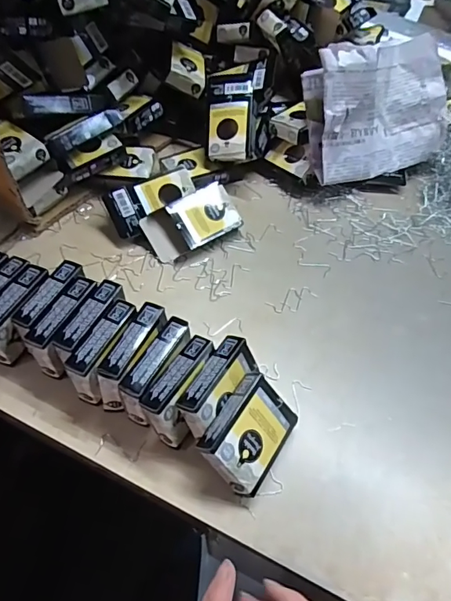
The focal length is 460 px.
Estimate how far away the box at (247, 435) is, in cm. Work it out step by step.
Endpoints: (278, 395), (221, 476)
Physical size ≈ 7.7 cm
Size in the image = √((278 − 221)² + (476 − 395)²) = 99 px
Distance from the camera = focal length × physical size / size in the image = 460 × 7.7 / 99 = 35.8 cm
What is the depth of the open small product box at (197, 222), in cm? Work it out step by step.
Endpoints: (149, 244), (232, 201)
Physical size ≈ 10.0 cm
Size in the image = √((232 − 149)² + (244 − 201)²) = 93 px
Distance from the camera = focal length × physical size / size in the image = 460 × 10.0 / 93 = 49.5 cm
